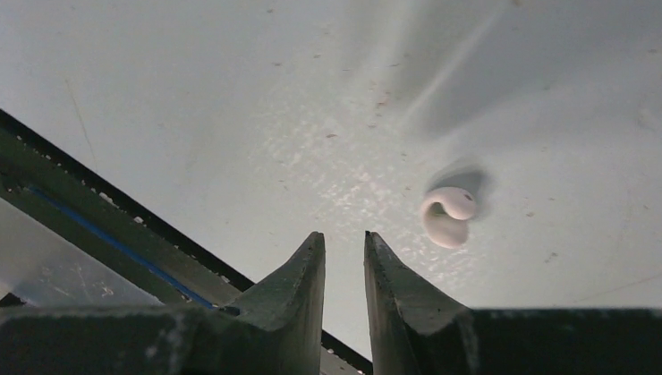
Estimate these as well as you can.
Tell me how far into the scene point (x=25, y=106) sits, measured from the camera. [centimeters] The depth is 24.3 cm.
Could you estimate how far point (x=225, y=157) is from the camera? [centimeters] Somewhere near 20.1 cm.
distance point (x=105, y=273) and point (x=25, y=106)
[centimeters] The distance is about 19.8 cm.
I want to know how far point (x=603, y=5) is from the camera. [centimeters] Its depth is about 9.9 cm.
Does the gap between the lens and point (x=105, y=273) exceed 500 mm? No.
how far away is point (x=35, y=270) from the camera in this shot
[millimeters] 475 mm.
